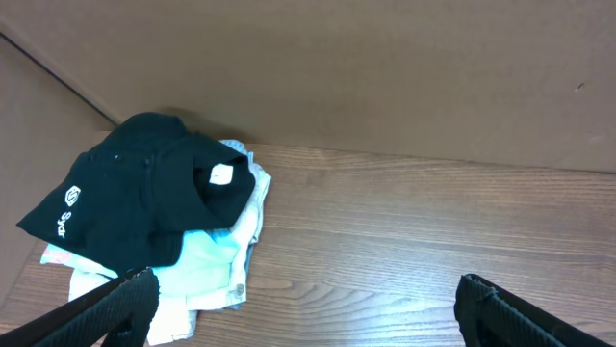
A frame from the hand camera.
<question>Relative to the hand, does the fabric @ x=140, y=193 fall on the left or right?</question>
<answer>left</answer>
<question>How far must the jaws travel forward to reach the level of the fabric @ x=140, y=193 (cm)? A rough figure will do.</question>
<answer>25</answer>
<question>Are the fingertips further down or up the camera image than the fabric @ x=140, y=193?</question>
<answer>down</answer>
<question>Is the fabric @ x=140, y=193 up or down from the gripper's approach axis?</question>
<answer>down</answer>
